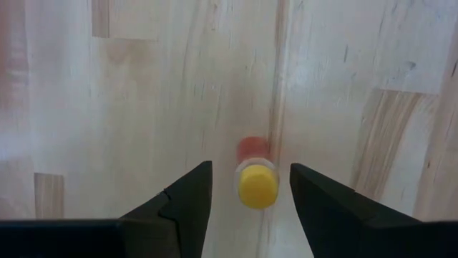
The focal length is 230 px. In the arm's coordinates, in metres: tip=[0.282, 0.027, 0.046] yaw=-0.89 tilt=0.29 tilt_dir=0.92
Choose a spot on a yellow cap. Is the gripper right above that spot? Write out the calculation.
Yellow cap: at (257, 182)
Going straight down, the gripper lands at: (252, 171)
Offset right in the image ≈ 0.001 m
Offset up in the image ≈ 0.001 m
Image right, in the arm's axes = (cos(yaw), sin(yaw)) = (cos(-0.89), sin(-0.89)) = (0.629, -0.777)
Image up, in the arm's axes = (-sin(yaw), cos(yaw)) = (0.777, 0.629)
Move = offset right * image right + offset up * image up = 0.001 * (0.629, -0.777) + 0.001 * (0.777, 0.629) = (0.001, 0.000) m
Target = tip + move = (0.282, 0.027) + (0.001, 0.000) = (0.283, 0.027) m
Distance to move = sqrt(0.001^2 + 0.000^2) = 0.001 m
Lined up (within 0.02 m)? 0.001 < 0.02, so yes
